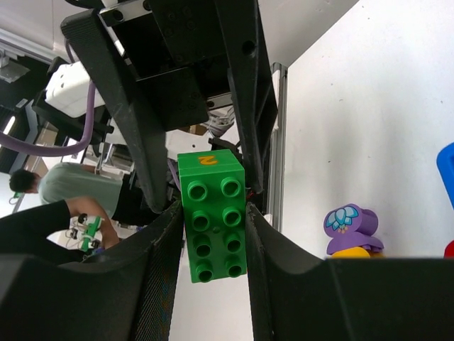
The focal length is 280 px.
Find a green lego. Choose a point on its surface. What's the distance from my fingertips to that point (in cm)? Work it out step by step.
Where the fingertips would meet: at (215, 205), depth ~ 14.9 cm
Green lego: at (211, 175), depth ~ 13.2 cm
Forward = object depth - fingertip depth = 13.2 - 14.9 = -1.7 cm
Right of the fingertips ~ -0.1 cm
Down from the fingertips ~ -1.6 cm
Distance = sqrt(forward**2 + right**2 + down**2) = sqrt((-1.7)**2 + (-0.1)**2 + (-1.6)**2) = 2.3 cm
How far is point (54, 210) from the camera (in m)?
1.076
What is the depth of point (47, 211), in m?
1.059
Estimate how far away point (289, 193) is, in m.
0.542
